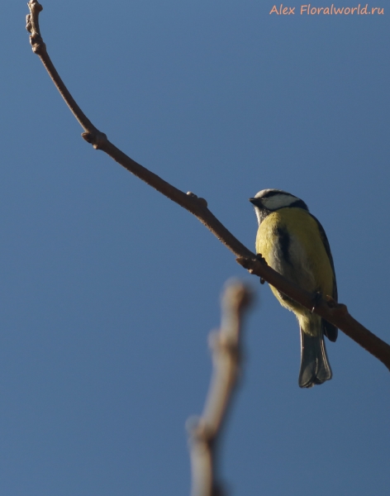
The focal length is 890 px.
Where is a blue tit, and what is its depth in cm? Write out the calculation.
Pixel: (299, 267)
Endpoints: (278, 189), (324, 381)
Apparent span = √((324 - 278)² + (381 - 189)²) = 197 px
Real span ≈ 10.8 cm
Distance = focal length · real span / apparent span = 890 · 10.8 / 197 = 48.8 cm
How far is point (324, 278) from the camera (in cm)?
48.2
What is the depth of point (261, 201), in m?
0.550
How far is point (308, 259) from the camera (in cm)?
48.0
